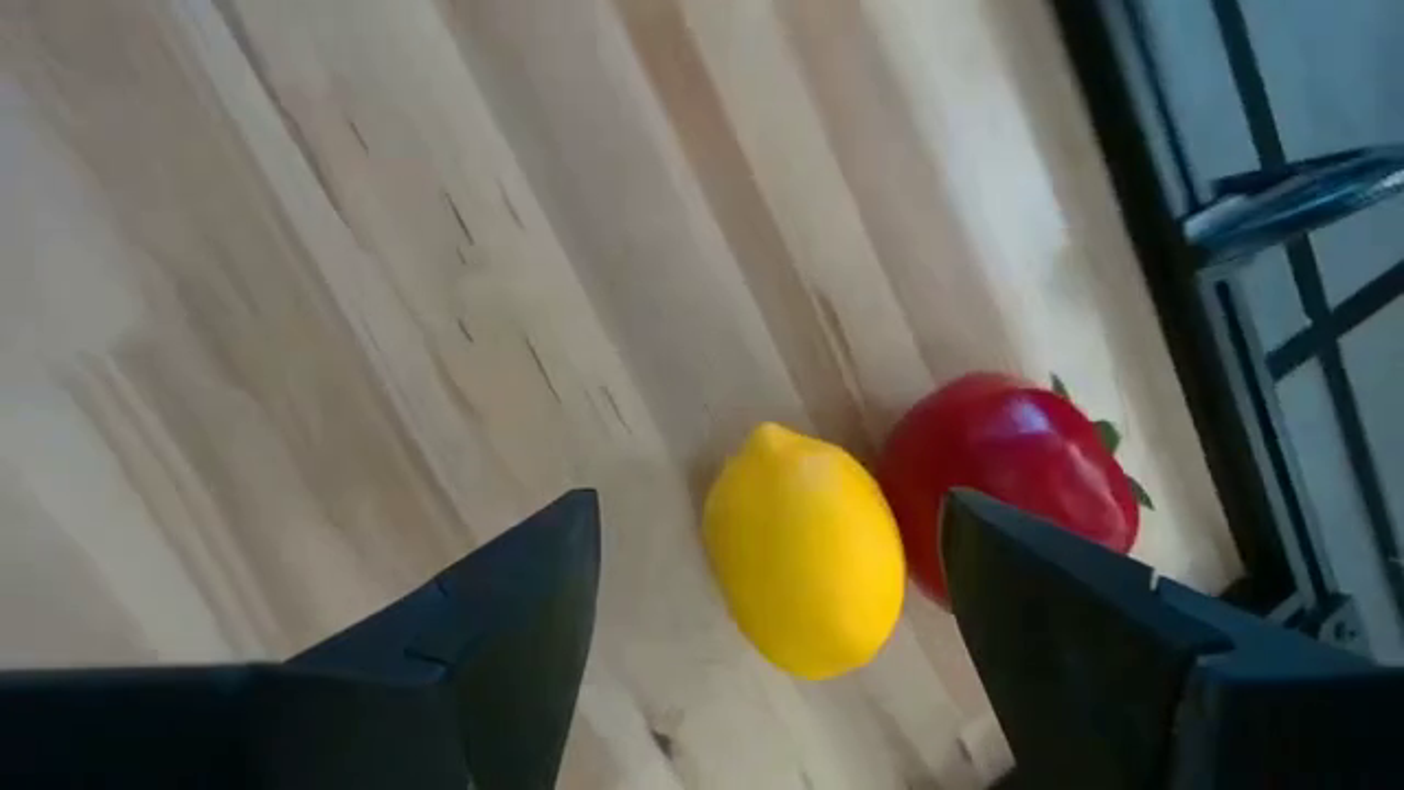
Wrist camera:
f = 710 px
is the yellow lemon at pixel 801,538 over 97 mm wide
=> nope
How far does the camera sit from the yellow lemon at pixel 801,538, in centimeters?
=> Roughly 18.1 cm.
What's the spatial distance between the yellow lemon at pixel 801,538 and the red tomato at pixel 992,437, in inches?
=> Around 2.4 in.
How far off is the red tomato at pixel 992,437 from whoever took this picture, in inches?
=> The red tomato at pixel 992,437 sits about 7.6 in away.
